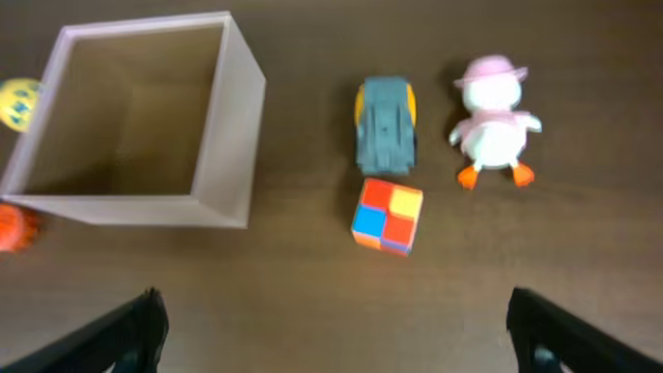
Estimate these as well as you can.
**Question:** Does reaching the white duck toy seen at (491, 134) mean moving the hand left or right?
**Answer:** right

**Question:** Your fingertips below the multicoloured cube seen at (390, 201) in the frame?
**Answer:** yes

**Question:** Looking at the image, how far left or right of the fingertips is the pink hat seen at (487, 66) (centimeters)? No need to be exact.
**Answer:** right 15 cm

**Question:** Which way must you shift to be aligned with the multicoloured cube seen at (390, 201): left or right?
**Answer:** right

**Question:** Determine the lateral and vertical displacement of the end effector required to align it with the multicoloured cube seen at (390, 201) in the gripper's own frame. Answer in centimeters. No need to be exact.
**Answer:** right 5 cm; down 6 cm

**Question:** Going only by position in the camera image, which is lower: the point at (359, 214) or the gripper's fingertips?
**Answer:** the gripper's fingertips

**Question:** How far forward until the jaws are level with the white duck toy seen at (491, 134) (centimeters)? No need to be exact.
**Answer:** 22 cm

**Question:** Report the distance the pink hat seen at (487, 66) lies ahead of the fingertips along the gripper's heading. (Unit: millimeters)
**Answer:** 264 mm

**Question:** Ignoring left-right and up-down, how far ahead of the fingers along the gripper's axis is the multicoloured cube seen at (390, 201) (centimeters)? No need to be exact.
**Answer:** 18 cm

